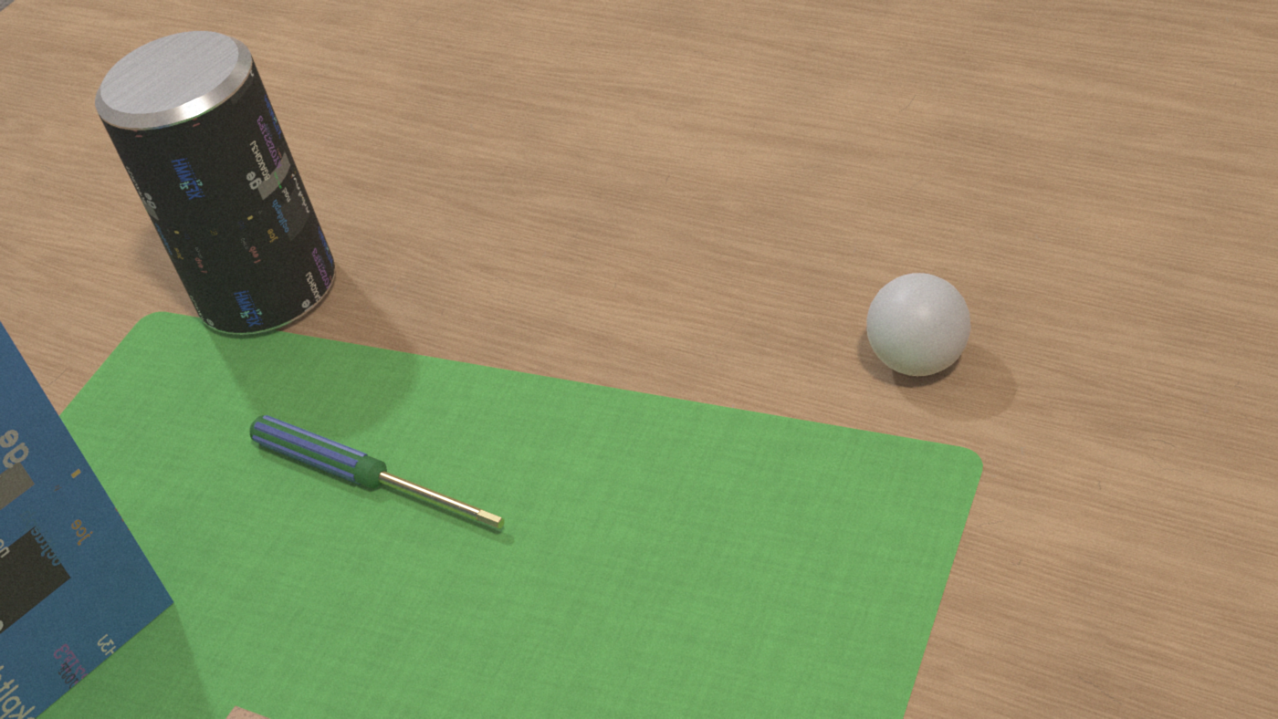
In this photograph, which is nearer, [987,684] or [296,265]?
[987,684]

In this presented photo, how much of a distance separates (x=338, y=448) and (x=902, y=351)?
225mm

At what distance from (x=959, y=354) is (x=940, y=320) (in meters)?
0.020

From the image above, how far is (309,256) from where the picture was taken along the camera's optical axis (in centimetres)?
70.2

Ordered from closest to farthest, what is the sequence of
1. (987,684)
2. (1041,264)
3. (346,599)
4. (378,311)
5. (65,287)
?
1. (987,684)
2. (346,599)
3. (1041,264)
4. (378,311)
5. (65,287)

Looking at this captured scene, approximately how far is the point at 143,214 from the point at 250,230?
150 millimetres

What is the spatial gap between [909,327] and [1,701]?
0.355 meters

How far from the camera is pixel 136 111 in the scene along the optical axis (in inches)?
24.89

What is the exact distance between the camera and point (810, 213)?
707 millimetres

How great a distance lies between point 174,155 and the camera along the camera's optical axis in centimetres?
63.9

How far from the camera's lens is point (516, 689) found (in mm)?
552

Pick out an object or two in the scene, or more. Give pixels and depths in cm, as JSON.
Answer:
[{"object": "ball", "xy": [918, 324], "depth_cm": 59.7}]

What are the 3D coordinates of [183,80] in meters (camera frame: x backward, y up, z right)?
(-0.643, 0.113, -0.184)

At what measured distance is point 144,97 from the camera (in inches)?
25.16

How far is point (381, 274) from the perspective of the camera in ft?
2.392

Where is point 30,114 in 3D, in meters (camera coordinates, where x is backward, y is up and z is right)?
(-0.884, 0.136, -0.338)

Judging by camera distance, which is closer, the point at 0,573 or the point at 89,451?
the point at 0,573

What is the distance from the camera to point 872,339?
2.011 ft
